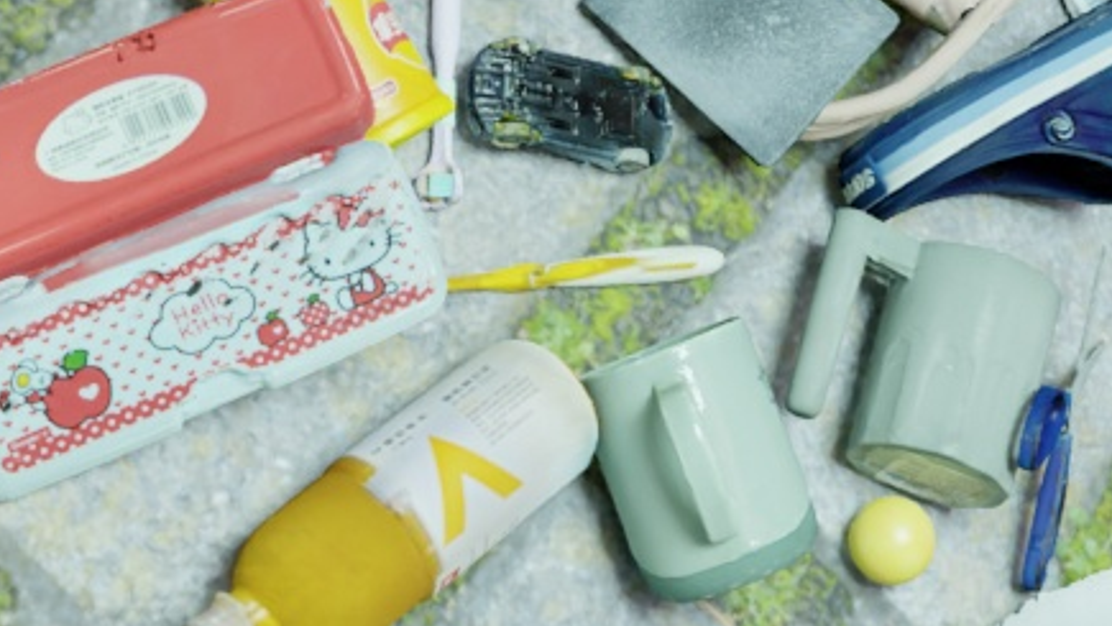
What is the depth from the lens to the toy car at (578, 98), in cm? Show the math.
Edges: (459, 85), (673, 128)
Physical size across the view ≈ 10.0 cm
Size in the image = √((673 − 459)² + (128 − 85)²) = 218 px
Focal length ≈ 2350 px
Distance = focal length × physical size / size in the image = 2350 × 10.0 / 218 = 107.8 cm
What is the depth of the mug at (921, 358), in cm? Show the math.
Edges: (957, 242), (886, 487)
Physical size across the view ≈ 12.0 cm
Size in the image = √((957 − 886)² + (487 − 242)²) = 255 px
Distance = focal length × physical size / size in the image = 2350 × 12.0 / 255 = 110.6 cm
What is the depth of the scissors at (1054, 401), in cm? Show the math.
Edges: (1105, 248), (1041, 592)
Physical size across the view ≈ 16.9 cm
Size in the image = √((1105 − 1041)² + (592 − 248)²) = 350 px
Distance = focal length × physical size / size in the image = 2350 × 16.9 / 350 = 113.5 cm
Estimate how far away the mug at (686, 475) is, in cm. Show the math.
Edges: (655, 346), (742, 584)
Physical size across the view ≈ 10.9 cm
Size in the image = √((742 − 655)² + (584 − 346)²) = 253 px
Distance = focal length × physical size / size in the image = 2350 × 10.9 / 253 = 101.2 cm
